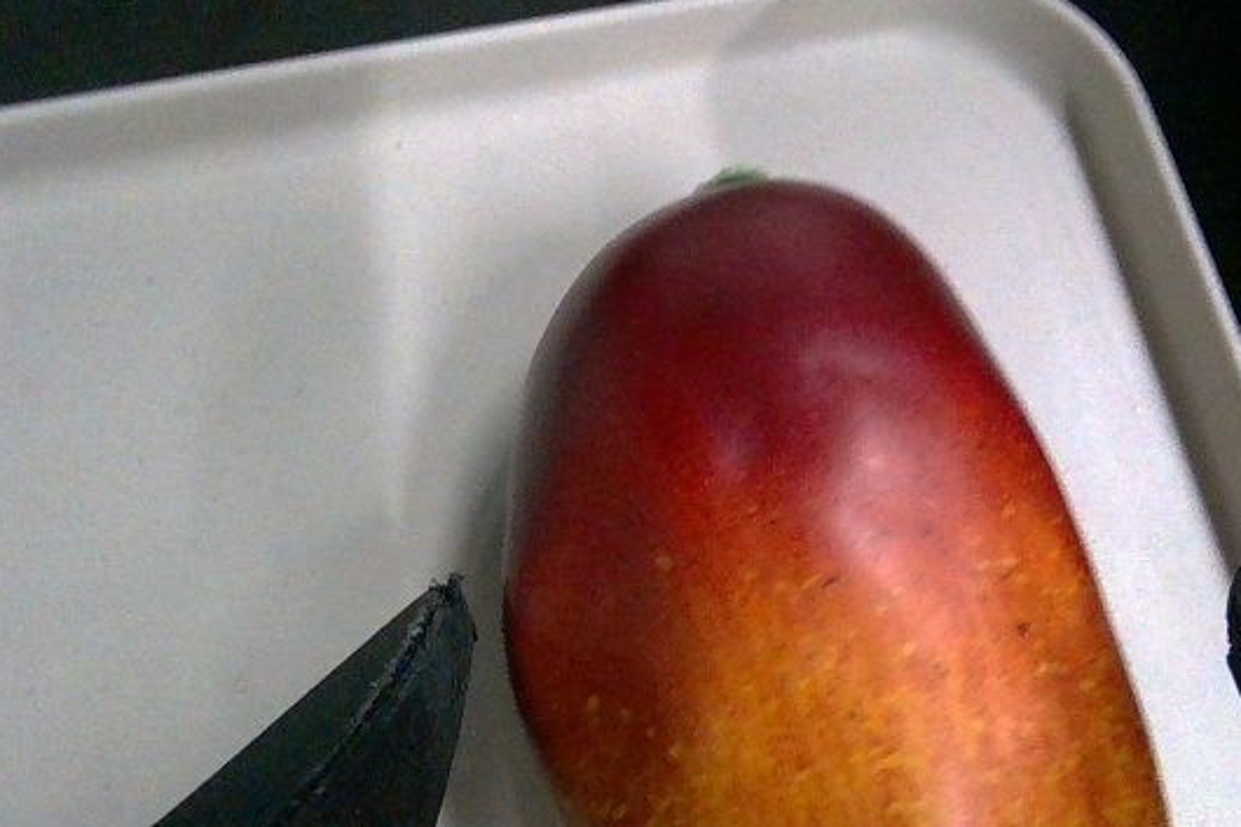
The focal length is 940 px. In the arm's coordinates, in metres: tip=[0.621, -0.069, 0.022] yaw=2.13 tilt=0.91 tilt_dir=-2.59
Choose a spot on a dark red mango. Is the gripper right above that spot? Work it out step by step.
Dark red mango: pixel (820, 593)
Going straight down, the gripper lands at: (842, 594)
Gap right in the image ≈ -0.004 m
Gap up in the image ≈ -0.002 m
Image right, in the arm's axes = (cos(yaw), sin(yaw)) = (cos(2.13), sin(2.13)) = (-0.531, 0.848)
Image up, in the arm's axes = (-sin(yaw), cos(yaw)) = (-0.848, -0.531)
Move = gap right * image right + gap up * image up = -0.004 * (-0.531, 0.848) + (-0.002) * (-0.848, -0.531) = (0.004, -0.002) m
Goal = tip + move = (0.621, -0.069) + (0.004, -0.002) = (0.625, -0.071) m
Distance to move = sqrt(0.004^2 + (-0.002)^2) = 0.004 m
Lined up (within 0.02 m)? 0.004 < 0.02, so yes
